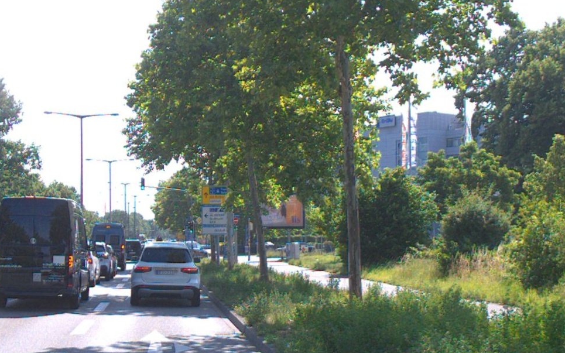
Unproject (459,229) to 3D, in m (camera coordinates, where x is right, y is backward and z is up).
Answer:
(6.75, -37.23, -1.99)

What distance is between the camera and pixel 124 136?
2390 inches

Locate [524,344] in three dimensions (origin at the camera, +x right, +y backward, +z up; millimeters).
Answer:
(2764, -11140, -1846)

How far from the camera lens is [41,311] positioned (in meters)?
21.0

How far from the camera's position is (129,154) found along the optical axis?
60.1 meters

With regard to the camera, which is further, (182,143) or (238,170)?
(182,143)

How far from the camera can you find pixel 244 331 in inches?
680

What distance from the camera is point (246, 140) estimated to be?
31442 millimetres

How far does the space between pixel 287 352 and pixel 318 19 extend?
6046 millimetres

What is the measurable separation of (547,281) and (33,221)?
14.6 meters

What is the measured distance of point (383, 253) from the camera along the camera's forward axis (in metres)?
50.0

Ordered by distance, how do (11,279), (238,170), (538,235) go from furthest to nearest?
(238,170)
(538,235)
(11,279)

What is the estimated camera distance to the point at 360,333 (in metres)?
10.9

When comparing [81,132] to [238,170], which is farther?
[81,132]

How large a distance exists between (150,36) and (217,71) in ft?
12.1

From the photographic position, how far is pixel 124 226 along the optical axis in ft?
181

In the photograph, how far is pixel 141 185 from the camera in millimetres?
66468

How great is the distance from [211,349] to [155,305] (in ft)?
33.4

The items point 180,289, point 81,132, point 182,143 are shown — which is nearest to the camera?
point 180,289

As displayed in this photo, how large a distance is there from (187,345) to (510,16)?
7591 mm

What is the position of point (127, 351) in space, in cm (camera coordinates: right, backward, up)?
(-229, -1377, -247)

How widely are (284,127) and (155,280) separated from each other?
322 inches

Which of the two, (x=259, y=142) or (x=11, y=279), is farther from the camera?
(x=259, y=142)
